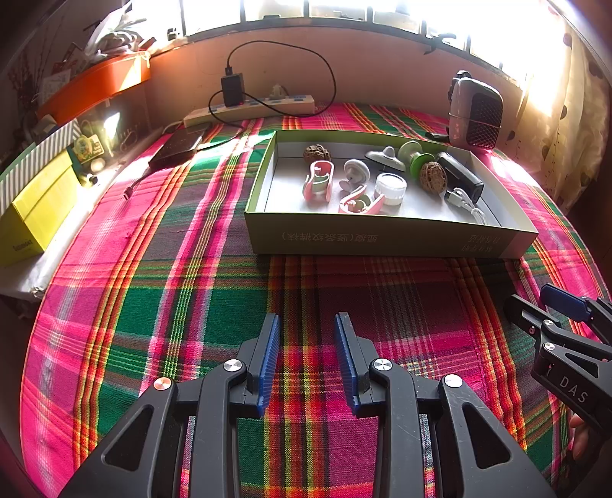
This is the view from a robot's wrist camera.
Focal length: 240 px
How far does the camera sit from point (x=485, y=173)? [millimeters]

about 197 mm

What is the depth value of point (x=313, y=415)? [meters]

about 0.097 m

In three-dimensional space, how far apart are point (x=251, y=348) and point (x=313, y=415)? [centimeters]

about 4.7 cm

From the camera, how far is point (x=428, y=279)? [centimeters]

about 14.6 cm

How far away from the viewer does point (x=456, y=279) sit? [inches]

about 5.7 in

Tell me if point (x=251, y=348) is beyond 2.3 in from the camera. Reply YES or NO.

YES

